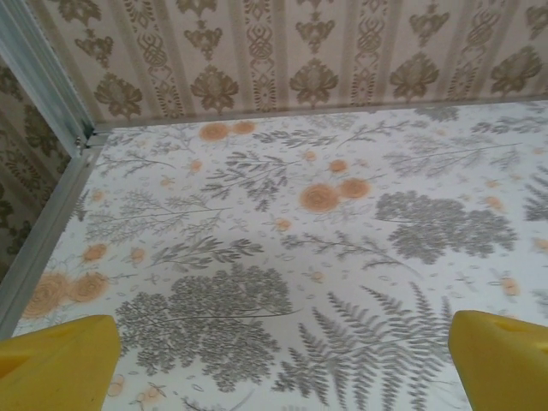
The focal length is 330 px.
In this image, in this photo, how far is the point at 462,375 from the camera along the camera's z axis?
0.291 ft

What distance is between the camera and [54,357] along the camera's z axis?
7.0 centimetres

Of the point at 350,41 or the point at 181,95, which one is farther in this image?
the point at 181,95

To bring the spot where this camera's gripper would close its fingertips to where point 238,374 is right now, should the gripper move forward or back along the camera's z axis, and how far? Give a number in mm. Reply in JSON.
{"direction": "forward", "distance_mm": 157}

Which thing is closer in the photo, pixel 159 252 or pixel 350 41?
pixel 159 252

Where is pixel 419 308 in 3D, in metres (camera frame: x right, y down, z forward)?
(0.119, 0.085, 0.275)

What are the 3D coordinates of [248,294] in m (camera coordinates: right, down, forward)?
(-0.025, 0.077, 0.293)

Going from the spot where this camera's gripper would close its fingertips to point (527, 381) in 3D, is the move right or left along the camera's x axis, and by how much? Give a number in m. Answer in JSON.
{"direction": "right", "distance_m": 0.049}

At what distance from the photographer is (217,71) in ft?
1.505

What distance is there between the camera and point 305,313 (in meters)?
0.278

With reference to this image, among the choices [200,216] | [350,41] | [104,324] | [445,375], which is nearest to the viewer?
[104,324]

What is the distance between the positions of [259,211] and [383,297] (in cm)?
14.8

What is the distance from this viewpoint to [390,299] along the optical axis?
0.926 feet

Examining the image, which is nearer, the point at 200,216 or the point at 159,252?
the point at 159,252

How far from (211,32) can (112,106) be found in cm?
19.4

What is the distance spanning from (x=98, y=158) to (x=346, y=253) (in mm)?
334

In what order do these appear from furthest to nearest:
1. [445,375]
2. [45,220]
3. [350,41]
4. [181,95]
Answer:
[181,95], [350,41], [45,220], [445,375]

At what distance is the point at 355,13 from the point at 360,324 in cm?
36.0

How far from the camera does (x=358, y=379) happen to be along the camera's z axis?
9.57 inches

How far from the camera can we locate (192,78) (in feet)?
1.528

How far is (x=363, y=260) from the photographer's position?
0.308 m

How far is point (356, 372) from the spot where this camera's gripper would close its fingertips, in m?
0.186

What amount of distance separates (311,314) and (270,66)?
335mm

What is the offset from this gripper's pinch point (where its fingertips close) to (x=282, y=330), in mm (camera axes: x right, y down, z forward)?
(2, 67, 176)

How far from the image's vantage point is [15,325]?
0.288m

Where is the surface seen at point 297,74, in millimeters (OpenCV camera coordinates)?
(29, -184, 463)

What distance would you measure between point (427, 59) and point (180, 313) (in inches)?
17.32
